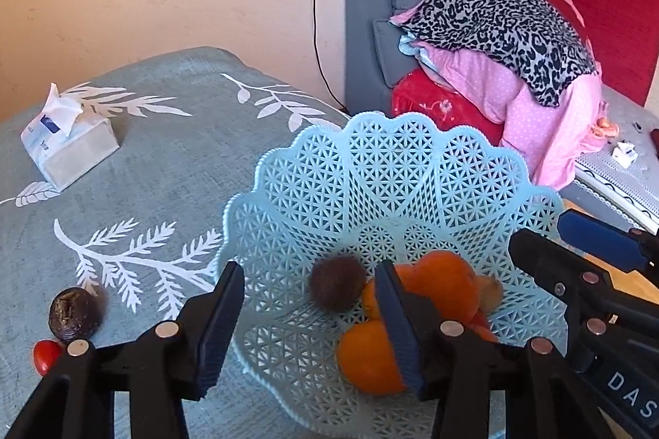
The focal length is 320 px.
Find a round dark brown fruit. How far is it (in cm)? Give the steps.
Pixel: (336, 280)
Endpoints: (325, 309), (346, 254)
Size in pixels = √((346 - 325)² + (309 - 254)²) = 59 px
Actual size ≈ 3.4 cm
Depth = focal length × actual size / size in pixels = 320 × 3.4 / 59 = 18.4 cm
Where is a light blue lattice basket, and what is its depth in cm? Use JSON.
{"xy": [399, 189], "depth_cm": 23.5}
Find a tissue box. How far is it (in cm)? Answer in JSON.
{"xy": [62, 157], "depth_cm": 24.9}
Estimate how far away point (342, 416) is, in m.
0.108
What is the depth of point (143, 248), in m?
0.216
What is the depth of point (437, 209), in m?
0.227
